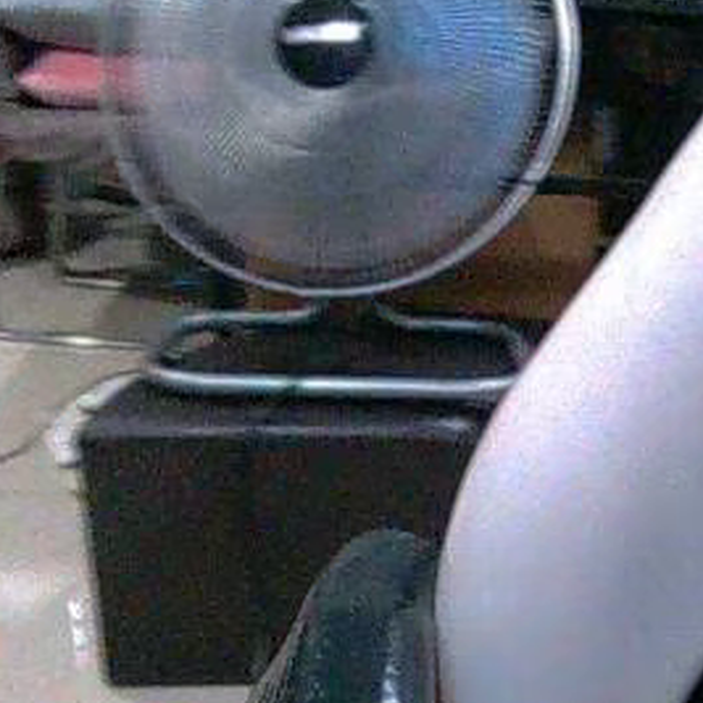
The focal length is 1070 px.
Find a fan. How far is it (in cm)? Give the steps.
Location: (340, 35)
Edges: (111, 129), (564, 129)
Size in the image = 564 - 111 = 453 px
True size ≈ 40.6 cm
Depth = focal length × true size / size in the image = 1070 × 40.6 / 453 = 95.9 cm
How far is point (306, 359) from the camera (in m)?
1.04
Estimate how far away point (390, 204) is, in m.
0.95
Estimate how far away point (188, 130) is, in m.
0.95
